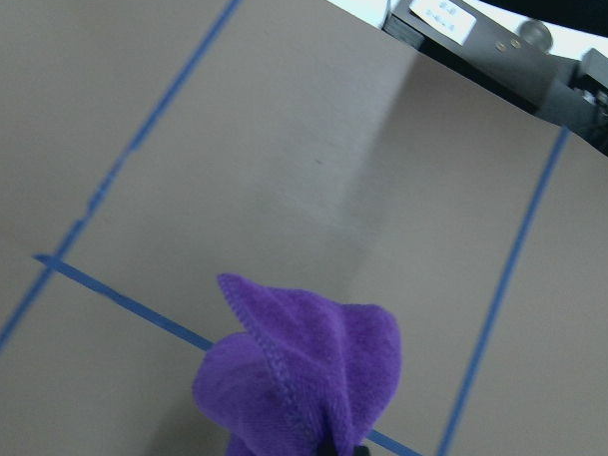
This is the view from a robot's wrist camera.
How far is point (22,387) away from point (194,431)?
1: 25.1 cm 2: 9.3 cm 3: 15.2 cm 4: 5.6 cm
3
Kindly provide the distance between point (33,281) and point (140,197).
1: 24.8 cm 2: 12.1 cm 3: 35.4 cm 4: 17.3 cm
2
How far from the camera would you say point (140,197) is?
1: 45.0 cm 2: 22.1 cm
1
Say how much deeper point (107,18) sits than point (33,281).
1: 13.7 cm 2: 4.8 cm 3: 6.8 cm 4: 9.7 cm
3
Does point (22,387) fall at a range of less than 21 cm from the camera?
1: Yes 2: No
2
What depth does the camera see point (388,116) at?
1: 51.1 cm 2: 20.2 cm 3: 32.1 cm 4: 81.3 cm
1
